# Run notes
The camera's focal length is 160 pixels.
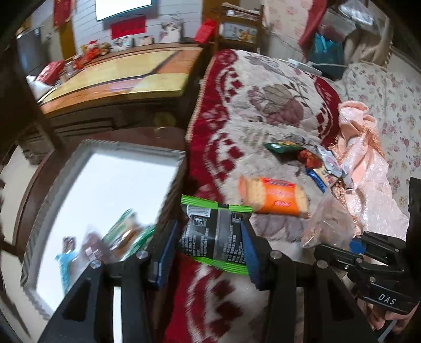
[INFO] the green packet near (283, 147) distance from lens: 29 cm
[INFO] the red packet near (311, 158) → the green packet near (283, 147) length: 7 cm
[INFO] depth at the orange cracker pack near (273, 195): 23 cm
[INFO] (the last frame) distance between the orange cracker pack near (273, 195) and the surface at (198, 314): 20 cm
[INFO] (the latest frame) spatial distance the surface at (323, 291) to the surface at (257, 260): 4 cm
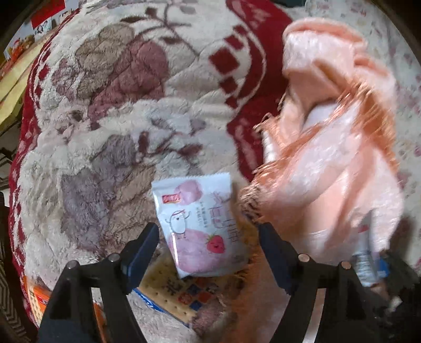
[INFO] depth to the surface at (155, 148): 14 cm
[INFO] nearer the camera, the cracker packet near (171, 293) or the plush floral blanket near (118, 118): The cracker packet
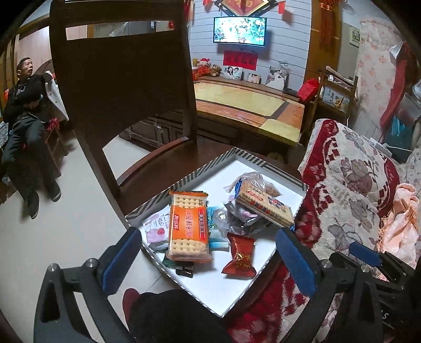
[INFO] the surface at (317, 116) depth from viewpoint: 117 cm
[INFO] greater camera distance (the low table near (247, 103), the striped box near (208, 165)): The low table
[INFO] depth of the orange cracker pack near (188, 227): 23 cm
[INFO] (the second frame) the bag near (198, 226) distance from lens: 11 cm
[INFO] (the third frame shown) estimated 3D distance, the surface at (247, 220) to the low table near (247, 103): 81 cm
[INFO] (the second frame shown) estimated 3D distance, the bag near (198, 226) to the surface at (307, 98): 19 cm
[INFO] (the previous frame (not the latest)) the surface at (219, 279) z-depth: 11 cm
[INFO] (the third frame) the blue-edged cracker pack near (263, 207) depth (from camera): 24 cm
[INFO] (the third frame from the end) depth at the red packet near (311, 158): 28 cm
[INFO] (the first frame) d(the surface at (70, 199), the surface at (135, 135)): 19 cm
